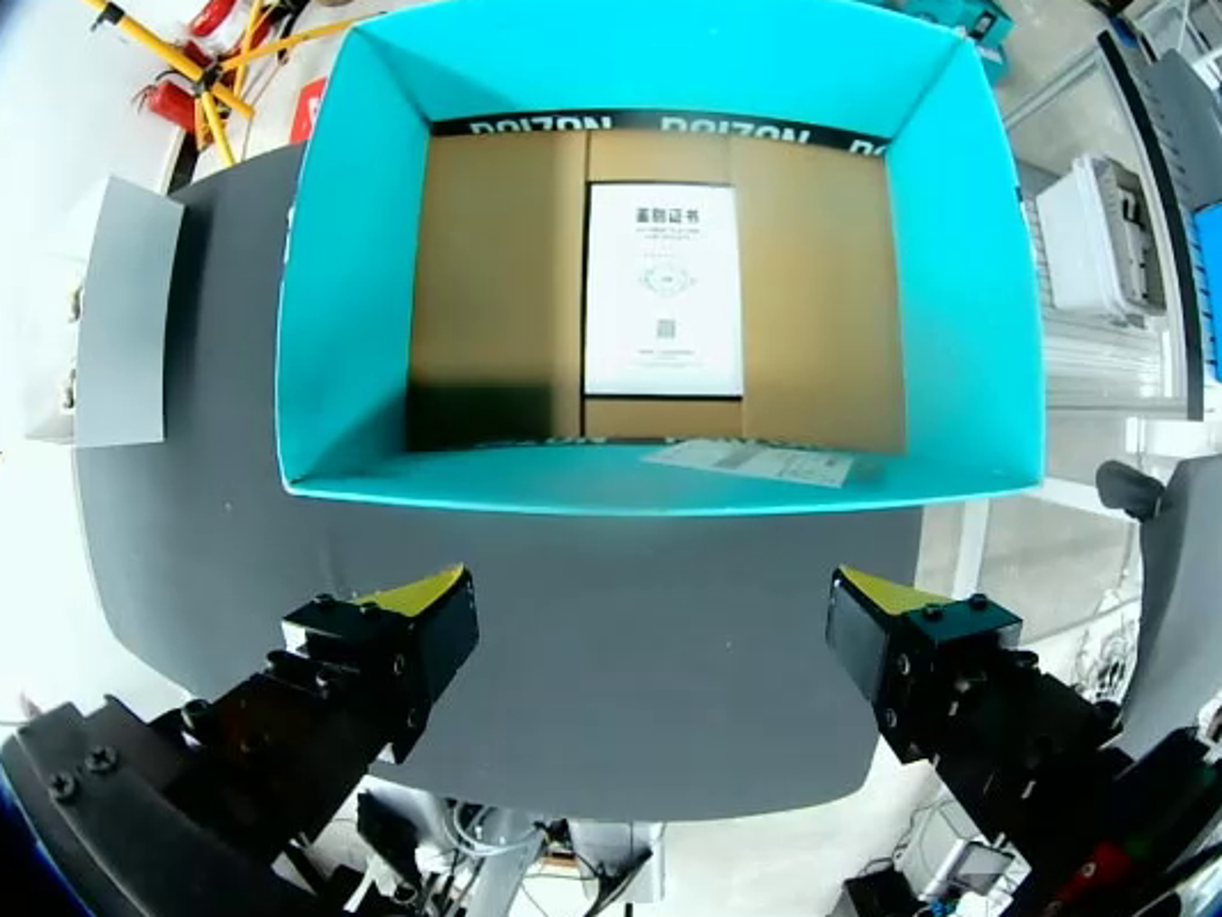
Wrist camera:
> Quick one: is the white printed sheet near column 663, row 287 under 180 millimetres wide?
yes
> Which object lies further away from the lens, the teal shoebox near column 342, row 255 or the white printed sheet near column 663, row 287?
The white printed sheet is the farther one.
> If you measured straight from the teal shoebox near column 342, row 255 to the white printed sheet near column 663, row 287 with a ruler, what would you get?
I'd say 0.224 metres.
